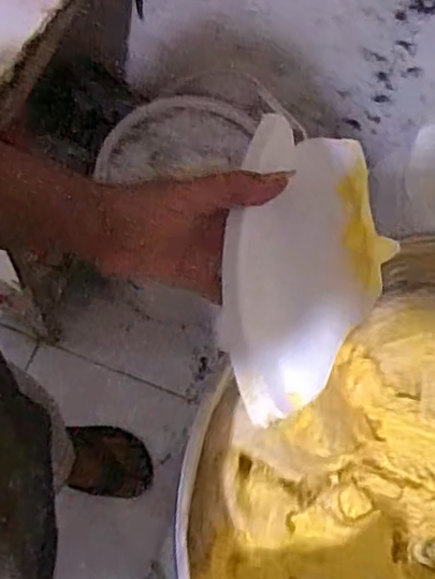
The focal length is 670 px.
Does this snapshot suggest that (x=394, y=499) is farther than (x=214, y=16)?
No

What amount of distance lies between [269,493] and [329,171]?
39.4 centimetres

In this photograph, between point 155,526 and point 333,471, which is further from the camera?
point 155,526

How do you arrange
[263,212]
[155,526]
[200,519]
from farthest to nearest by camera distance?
1. [155,526]
2. [200,519]
3. [263,212]

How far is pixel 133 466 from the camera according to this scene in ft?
4.10

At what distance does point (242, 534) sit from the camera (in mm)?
623

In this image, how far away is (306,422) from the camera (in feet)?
2.19

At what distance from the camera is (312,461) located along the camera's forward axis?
659mm

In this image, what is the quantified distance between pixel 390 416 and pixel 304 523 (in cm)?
14.6

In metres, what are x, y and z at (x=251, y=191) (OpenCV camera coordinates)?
(0.019, -0.055, 0.368)

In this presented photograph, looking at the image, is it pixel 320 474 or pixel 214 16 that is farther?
pixel 214 16

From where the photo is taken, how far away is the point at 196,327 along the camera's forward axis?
1309mm

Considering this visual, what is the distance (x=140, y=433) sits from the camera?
1.25 m

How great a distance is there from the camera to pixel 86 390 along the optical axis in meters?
1.27

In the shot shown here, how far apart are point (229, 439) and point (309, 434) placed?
82 millimetres

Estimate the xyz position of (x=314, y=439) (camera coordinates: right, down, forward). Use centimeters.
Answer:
(9.2, 14.2, 66.5)

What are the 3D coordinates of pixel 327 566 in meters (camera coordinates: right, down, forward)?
(0.098, 0.248, 0.637)

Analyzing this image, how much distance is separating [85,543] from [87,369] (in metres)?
0.30

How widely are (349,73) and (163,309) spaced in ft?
1.92

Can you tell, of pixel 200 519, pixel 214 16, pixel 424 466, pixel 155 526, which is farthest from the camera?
pixel 155 526

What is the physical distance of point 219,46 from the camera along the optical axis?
1003 millimetres

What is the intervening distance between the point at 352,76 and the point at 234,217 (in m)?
0.69

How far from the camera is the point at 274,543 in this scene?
0.62 meters
